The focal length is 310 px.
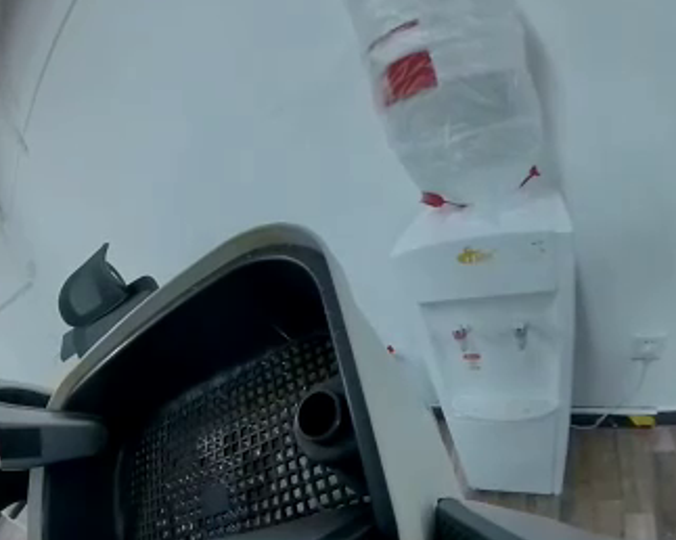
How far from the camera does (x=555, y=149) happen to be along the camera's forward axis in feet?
1.853

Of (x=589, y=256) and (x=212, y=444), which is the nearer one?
(x=212, y=444)

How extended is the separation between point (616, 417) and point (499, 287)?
81.7cm

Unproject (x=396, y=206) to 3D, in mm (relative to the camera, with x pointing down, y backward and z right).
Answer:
(-166, -816, 144)

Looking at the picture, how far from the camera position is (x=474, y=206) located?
505 millimetres

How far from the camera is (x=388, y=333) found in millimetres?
1023

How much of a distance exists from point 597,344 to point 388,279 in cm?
63.8

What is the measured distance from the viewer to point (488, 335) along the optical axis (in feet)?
1.694

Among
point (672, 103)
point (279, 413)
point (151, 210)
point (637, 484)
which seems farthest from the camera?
point (151, 210)

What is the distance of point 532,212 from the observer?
17.75 inches

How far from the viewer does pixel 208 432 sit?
0.176 metres

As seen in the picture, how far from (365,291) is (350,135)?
449 mm

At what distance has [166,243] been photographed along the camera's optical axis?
137.6 centimetres

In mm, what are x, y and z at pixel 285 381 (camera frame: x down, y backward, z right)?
(58, -163, -29)

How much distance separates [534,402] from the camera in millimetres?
528

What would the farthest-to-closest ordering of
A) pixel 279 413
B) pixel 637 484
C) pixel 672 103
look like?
pixel 637 484, pixel 672 103, pixel 279 413

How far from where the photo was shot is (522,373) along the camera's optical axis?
0.516 m

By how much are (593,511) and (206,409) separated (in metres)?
1.041

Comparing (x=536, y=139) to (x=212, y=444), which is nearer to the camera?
(x=212, y=444)

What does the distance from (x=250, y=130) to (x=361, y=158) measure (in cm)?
34.9

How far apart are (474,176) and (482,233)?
0.301ft

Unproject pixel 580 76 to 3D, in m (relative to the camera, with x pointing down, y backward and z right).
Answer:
(-0.415, -0.485, 0.435)
